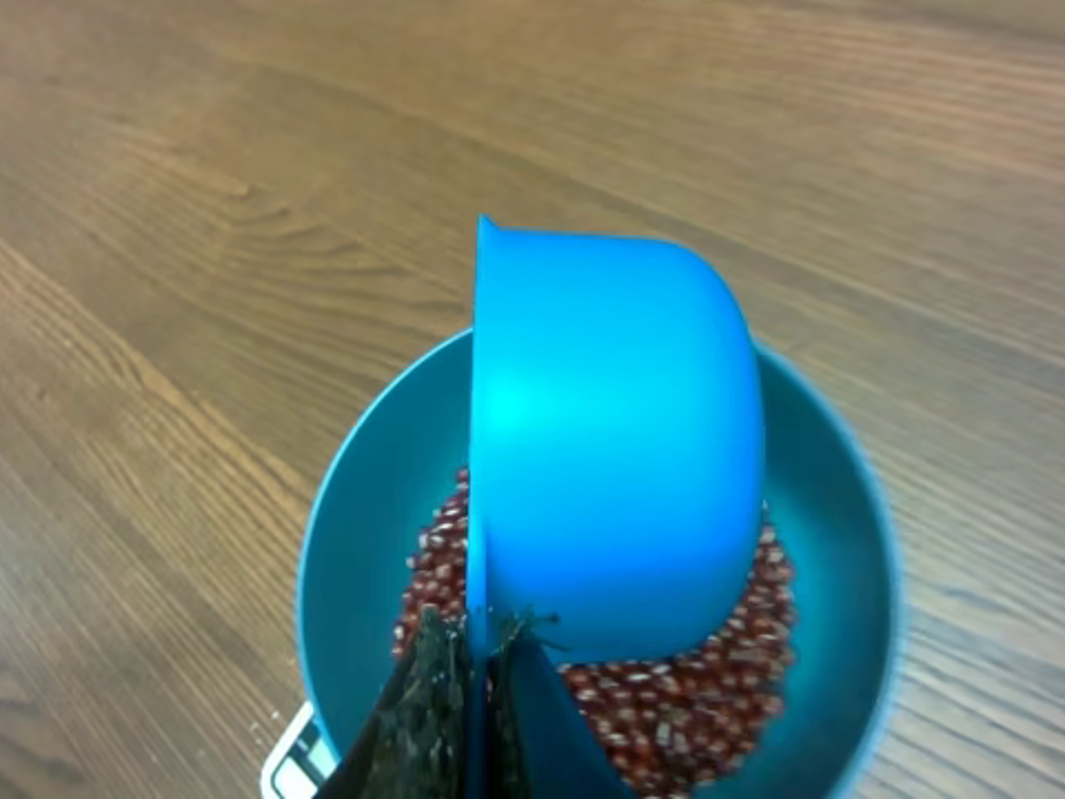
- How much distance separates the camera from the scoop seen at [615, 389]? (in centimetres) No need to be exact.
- Approximately 11 cm.
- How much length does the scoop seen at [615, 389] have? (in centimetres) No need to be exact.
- Maybe 7 cm.
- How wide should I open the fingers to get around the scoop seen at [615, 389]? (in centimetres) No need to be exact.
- 5 cm or so.
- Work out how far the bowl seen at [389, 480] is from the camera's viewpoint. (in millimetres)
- Depth: 252 mm.
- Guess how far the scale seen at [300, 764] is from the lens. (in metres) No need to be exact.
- About 0.28 m.
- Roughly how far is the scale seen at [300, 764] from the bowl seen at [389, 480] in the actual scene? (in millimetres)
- About 128 mm apart.
